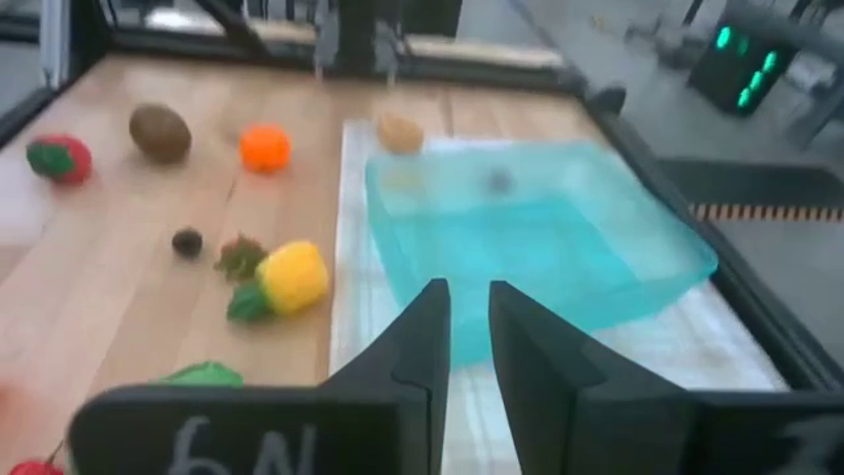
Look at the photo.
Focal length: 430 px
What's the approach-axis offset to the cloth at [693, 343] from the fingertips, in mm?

211 mm

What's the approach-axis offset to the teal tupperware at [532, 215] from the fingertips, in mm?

346 mm

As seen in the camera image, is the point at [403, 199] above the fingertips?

yes

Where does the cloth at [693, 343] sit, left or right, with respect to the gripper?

right

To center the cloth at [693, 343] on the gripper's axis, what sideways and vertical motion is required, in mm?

223 mm to the right, 161 mm down

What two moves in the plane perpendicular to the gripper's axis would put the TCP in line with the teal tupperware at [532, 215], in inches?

4.3 in to the right, 3.5 in down

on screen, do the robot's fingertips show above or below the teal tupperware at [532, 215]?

below

